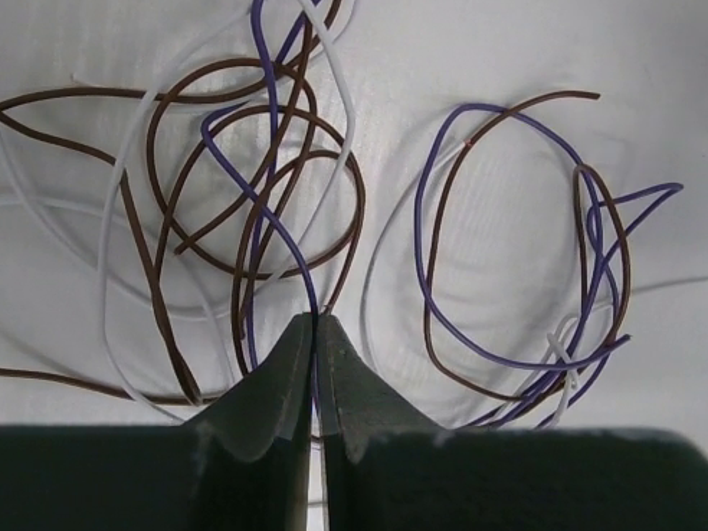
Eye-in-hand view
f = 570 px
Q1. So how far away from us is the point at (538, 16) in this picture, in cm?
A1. approx. 16.7 cm

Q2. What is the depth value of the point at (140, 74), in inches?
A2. approx. 5.2 in

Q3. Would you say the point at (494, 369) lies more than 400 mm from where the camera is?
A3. no

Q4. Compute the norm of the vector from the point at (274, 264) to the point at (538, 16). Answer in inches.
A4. approx. 4.2 in

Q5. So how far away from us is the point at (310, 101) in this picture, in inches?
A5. approx. 5.9 in

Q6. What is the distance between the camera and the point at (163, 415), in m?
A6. approx. 0.162 m

